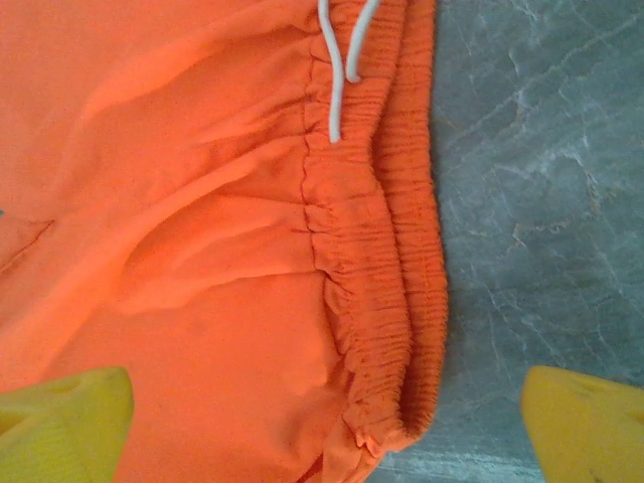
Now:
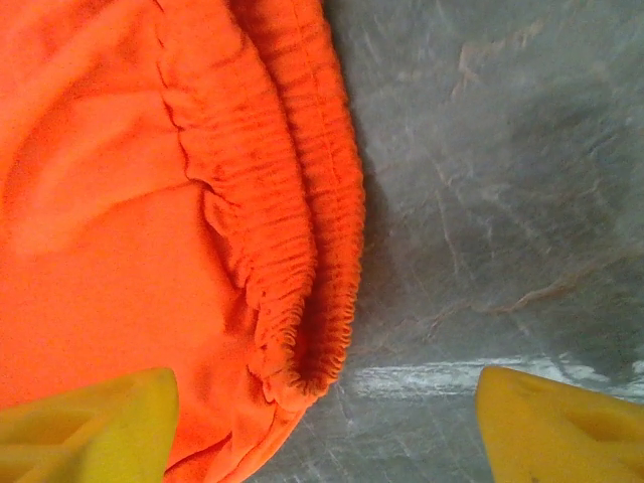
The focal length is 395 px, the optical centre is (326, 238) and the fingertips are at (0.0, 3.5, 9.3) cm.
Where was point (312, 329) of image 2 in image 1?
[405, 391]
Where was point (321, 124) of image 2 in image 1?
[419, 244]
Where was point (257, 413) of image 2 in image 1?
[346, 455]
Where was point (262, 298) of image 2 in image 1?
[360, 364]
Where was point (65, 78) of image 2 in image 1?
[220, 181]
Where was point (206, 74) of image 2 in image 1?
[342, 200]
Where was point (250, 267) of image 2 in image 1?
[354, 339]
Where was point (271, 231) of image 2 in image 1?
[376, 315]
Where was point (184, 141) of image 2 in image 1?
[314, 241]
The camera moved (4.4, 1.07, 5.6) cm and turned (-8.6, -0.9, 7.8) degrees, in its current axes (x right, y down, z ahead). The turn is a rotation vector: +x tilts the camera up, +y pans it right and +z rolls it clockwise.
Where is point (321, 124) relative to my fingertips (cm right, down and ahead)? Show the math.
Same point in image 1: (419, 244)
Lens distortion: small
Corrected for the turn = (419, 244) rotated by (8.6, 0.9, -7.8) degrees = (423, 171)
Parallax in x = 423 − 321 = 102 px
Pixels from centre = 423 − 326 = 97 px
Depth = (focal length × move right − pixels from centre × move ahead) ÷ parallax = (395 × 4.4 − 97 × 5.6) ÷ 102 = (1738 − 543.2) ÷ 102 = 1194.8 ÷ 102 = 11.7 cm
Right of the camera = (x − centre x) × depth ÷ focal length = (321 − 326) × 11.7 ÷ 395 = -0.1 cm
Down from the camera = (y − centre y) × depth ÷ focal length = (124 − 238) × 11.7 ÷ 395 = -3.4 cm
Offset = (right, down, depth) − fingertips = (-0.1, -3.4, 11.7) − (0.0, 3.5, 9.3) = (-0.1, -6.9, 2.4) cm
Between the fingers? no
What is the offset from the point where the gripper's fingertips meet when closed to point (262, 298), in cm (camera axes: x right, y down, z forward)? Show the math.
Same point in image 1: (360, 364)
Lens distortion: small
Corrected for the turn = (360, 364) rotated by (8.6, 0.9, -7.8) degrees = (377, 296)
Parallax in x = 377 − 262 = 115 px
Pixels from centre = 377 − 326 = 51 px
Depth = (focal length × move right − pixels from centre × move ahead) ÷ parallax = (395 × 4.4 − 51 × 5.6) ÷ 115 = (1738 − 285.6) ÷ 115 = 1452.4 ÷ 115 = 12.6 cm
Right of the camera = (x − centre x) × depth ÷ focal length = (262 − 326) × 12.6 ÷ 395 = -2.0 cm
Down from the camera = (y − centre y) × depth ÷ focal length = (298 − 238) × 12.6 ÷ 395 = 1.9 cm
Offset = (right, down, depth) − fingertips = (-2.0, 1.9, 12.6) − (0.0, 3.5, 9.3) = (-2.0, -1.6, 3.3) cm
Between the fingers? no
